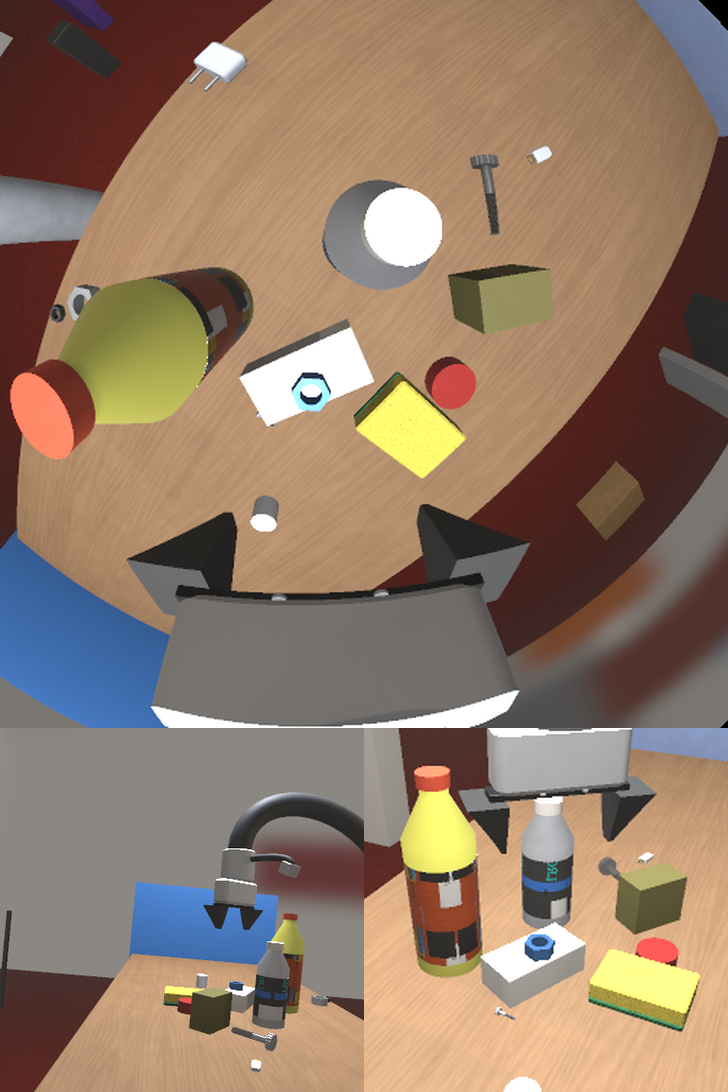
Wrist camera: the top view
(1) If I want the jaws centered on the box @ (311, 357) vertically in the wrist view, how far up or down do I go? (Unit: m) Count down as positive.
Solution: -0.039
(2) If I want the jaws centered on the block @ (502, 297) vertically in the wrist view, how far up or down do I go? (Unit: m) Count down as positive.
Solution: -0.093
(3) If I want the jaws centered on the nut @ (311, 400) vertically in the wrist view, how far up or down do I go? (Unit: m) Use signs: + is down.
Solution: -0.007
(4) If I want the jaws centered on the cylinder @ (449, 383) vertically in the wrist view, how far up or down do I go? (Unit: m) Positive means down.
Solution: -0.011
